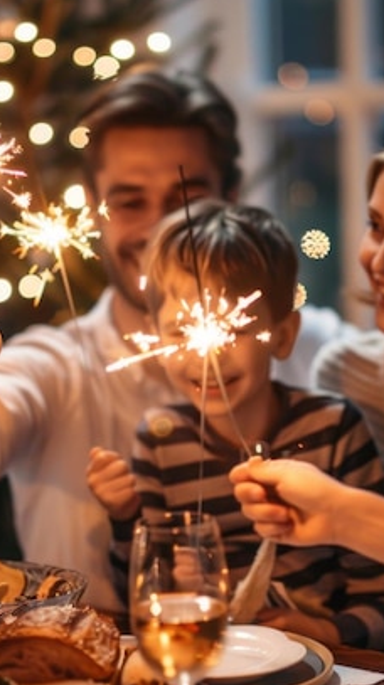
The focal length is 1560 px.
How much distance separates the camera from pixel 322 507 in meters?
1.68

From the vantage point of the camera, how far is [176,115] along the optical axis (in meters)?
2.39

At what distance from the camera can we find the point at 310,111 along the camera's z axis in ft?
11.6

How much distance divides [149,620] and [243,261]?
0.78 metres

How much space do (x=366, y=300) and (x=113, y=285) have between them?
0.42 metres

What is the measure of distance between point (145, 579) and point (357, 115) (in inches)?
90.3

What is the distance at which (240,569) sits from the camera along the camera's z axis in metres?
2.03

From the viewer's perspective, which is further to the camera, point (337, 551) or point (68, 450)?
point (68, 450)

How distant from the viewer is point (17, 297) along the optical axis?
3.14 m

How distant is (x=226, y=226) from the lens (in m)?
2.01

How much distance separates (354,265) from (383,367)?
1.18 metres

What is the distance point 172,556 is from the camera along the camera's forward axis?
1.31 metres

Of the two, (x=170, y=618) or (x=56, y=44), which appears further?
(x=56, y=44)

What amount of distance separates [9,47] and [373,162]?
3.60 feet

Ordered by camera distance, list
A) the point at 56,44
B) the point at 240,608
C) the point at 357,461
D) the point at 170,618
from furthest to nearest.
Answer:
the point at 56,44 → the point at 357,461 → the point at 240,608 → the point at 170,618

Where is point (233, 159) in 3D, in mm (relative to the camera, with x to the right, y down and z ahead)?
(66, -293, 2490)

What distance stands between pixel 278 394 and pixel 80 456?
43 cm

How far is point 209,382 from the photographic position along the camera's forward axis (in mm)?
1949

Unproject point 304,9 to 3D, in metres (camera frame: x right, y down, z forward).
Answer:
(0.26, -0.77, 3.60)

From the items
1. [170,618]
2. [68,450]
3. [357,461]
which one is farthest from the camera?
[68,450]

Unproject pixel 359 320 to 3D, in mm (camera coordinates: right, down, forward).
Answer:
(338, -44, 3138)

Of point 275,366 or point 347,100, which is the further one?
point 347,100

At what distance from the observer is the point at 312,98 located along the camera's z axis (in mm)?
3520
